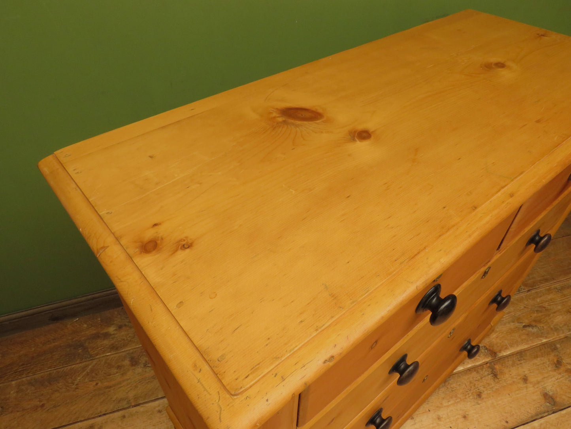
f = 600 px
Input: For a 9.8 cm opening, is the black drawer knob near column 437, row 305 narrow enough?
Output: Yep.
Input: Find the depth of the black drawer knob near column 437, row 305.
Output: Around 29.3 in.
